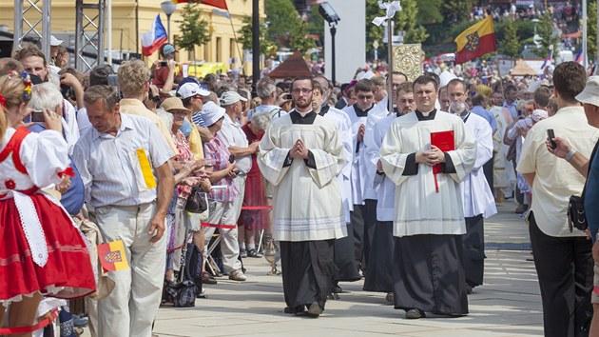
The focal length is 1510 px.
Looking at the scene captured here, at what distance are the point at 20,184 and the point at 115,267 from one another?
130 cm

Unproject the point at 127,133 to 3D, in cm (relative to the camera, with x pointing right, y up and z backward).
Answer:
(-108, 22, -957)

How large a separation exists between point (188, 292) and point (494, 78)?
36.5m

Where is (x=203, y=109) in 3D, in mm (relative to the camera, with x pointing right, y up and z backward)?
(-919, 572, -14570)

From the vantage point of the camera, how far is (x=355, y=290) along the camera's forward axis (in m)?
14.2

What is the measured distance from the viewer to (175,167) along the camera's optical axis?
1090 cm

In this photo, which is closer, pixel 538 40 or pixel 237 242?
pixel 237 242

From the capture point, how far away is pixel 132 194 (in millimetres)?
9508

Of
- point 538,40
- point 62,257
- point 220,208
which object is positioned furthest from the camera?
point 538,40

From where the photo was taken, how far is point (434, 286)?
12203 mm

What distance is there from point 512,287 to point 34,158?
735 centimetres

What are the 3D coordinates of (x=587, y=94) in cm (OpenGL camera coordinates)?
(165, 42, -866)

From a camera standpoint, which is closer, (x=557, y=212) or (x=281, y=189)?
(x=557, y=212)

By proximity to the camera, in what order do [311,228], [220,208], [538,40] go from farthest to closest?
[538,40] > [220,208] > [311,228]

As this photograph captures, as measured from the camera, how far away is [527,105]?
866 inches

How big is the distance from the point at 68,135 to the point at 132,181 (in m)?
0.62

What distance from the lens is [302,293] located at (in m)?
12.4

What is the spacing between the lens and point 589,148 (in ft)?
32.2

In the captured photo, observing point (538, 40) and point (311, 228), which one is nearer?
point (311, 228)

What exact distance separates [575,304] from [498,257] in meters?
7.66

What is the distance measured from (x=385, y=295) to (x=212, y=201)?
2.00 metres

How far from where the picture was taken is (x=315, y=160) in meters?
12.5

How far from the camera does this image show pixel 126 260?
9422mm
